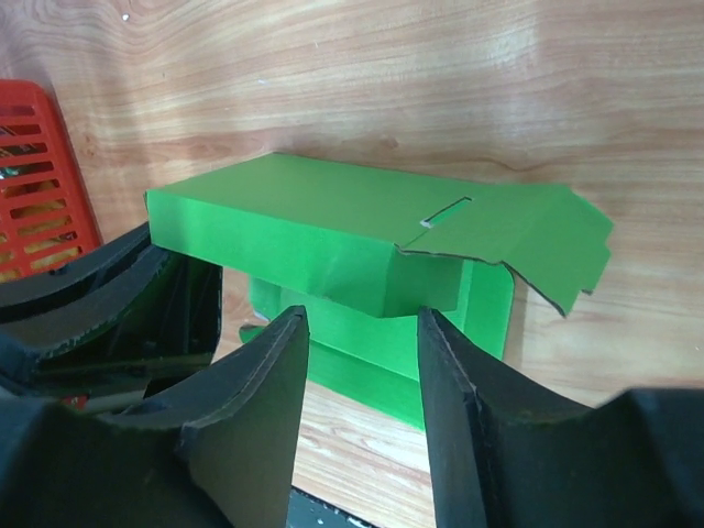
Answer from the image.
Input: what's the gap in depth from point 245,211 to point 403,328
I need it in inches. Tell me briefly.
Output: Along the optical axis, point 403,328 is offset behind point 245,211 by 2.9 inches.
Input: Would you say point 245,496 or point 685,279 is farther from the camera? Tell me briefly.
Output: Checking point 245,496 against point 685,279, the farther from the camera turns out to be point 685,279.
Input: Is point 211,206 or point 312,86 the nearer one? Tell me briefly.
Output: Looking at point 211,206 and point 312,86, what sits nearer the lens is point 211,206.
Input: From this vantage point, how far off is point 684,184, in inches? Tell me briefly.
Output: The z-distance from the camera to point 684,184 is 6.1 inches.
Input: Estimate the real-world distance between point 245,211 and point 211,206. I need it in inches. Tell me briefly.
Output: The distance separating point 245,211 and point 211,206 is roughly 0.7 inches.
